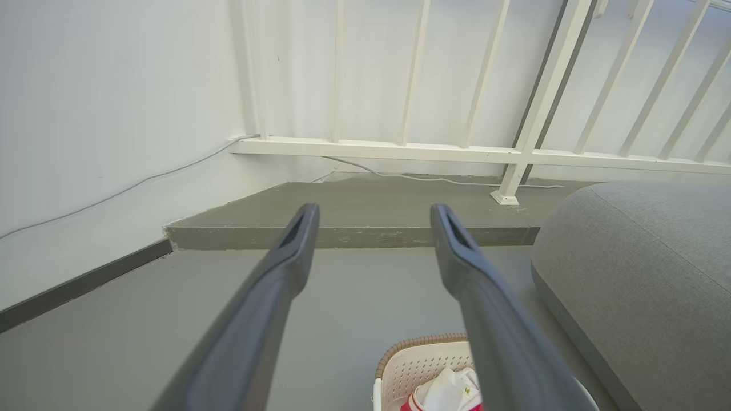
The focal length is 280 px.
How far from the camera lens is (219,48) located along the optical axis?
59.2 centimetres

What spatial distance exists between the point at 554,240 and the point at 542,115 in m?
0.395

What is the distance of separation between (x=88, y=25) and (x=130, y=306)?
0.524 m

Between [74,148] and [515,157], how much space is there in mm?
1028

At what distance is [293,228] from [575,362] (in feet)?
2.263

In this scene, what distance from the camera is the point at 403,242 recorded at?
0.778 meters

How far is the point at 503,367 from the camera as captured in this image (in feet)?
0.186

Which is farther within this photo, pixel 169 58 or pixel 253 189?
pixel 253 189

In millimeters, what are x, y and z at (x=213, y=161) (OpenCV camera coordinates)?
(-374, -87, 687)

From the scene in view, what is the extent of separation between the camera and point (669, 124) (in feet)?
2.809

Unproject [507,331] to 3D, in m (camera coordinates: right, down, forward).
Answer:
(0.032, 0.030, 0.061)

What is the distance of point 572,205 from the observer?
0.550 meters

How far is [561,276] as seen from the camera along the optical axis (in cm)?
54.5

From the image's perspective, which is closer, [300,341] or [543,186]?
[300,341]

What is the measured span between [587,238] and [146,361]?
82.0 cm

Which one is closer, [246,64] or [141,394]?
[141,394]

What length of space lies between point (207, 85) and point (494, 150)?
0.763 meters

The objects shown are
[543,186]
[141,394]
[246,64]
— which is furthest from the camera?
[543,186]

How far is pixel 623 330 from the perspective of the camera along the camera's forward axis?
420mm

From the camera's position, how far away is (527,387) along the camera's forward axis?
0.170ft

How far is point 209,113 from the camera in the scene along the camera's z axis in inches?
24.76

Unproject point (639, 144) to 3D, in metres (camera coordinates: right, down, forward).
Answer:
(0.900, -0.174, 0.877)

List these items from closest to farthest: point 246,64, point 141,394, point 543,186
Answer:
point 141,394 < point 246,64 < point 543,186
